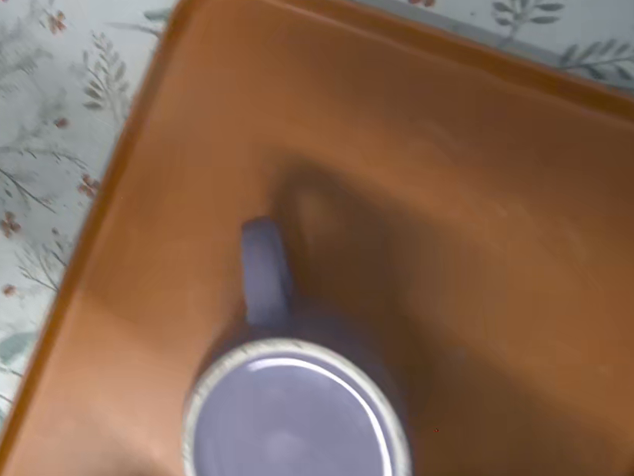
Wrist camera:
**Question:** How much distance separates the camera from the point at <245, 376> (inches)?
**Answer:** Approx. 7.0 inches

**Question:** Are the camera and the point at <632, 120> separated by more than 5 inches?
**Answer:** Yes

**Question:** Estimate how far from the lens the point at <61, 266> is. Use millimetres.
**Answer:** Approx. 266 millimetres

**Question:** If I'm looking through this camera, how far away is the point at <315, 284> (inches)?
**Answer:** Approx. 10.4 inches

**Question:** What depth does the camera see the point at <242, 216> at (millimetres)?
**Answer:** Approx. 265 millimetres

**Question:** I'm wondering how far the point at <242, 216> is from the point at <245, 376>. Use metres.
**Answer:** Approx. 0.103 metres

